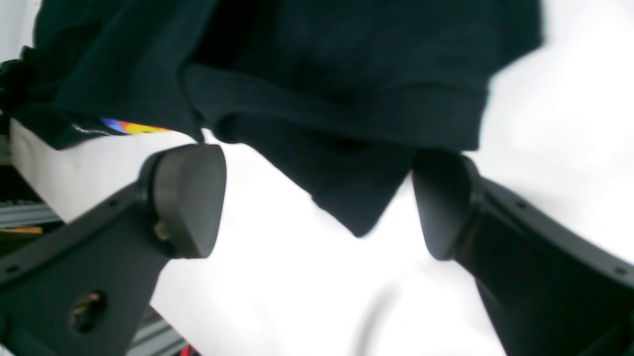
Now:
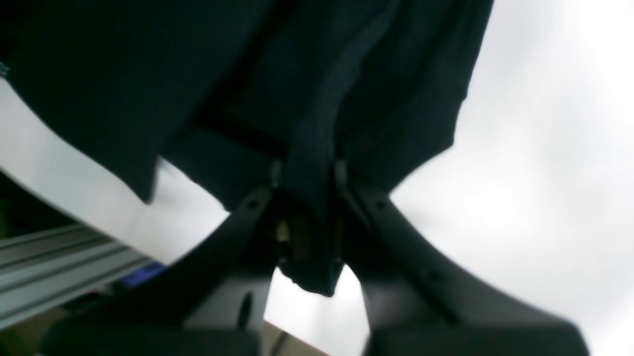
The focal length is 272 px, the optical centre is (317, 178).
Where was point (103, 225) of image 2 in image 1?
[159, 304]
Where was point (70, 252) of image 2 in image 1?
[142, 324]
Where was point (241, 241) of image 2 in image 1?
on the gripper
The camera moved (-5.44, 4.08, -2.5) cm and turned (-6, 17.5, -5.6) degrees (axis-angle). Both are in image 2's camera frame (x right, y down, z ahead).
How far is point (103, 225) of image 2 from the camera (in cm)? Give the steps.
Match in image 1: (159, 304)
Lens distortion: small
With the camera's turn undone = (159, 304) rotated by (6, -17.5, 5.6) degrees = (16, 277)
Disparity in x = 16 - 103 = -87 px
Pixels from centre = 16 - 317 = -301 px
Depth = (focal length * move right - pixels from centre * move ahead) / disparity = (272 * (-5.44) - (-301) * (-2.5)) / (-87) = (-1479.68 - 752.5) / (-87) = -2232.18 / (-87) = 25.7 cm
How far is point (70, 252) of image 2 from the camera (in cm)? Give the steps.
Match in image 1: (142, 324)
Lens distortion: small
With the camera's turn undone = (142, 324) rotated by (6, -17.5, 5.6) degrees = (-11, 301)
Disparity in x = -11 - 70 = -81 px
Pixels from centre = -11 - 317 = -328 px
Depth = (focal length * move right - pixels from centre * move ahead) / disparity = (272 * (-5.44) - (-328) * (-2.5)) / (-81) = (-1479.68 - 820) / (-81) = -2299.68 / (-81) = 28.4 cm
